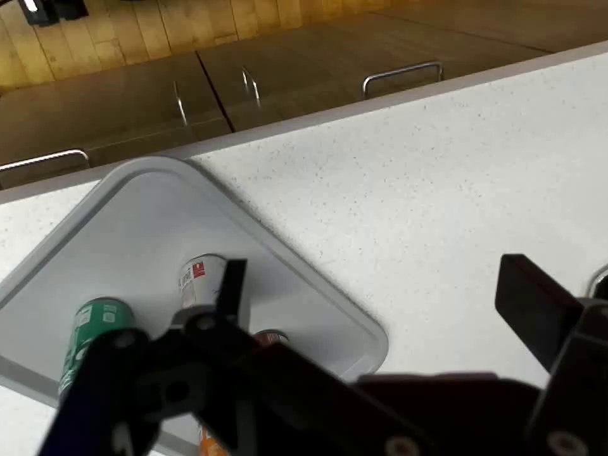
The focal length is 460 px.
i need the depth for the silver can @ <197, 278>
0.436 m

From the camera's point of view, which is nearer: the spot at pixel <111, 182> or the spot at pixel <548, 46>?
the spot at pixel <111, 182>

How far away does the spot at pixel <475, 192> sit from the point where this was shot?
0.533 m

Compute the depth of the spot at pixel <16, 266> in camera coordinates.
0.423 m

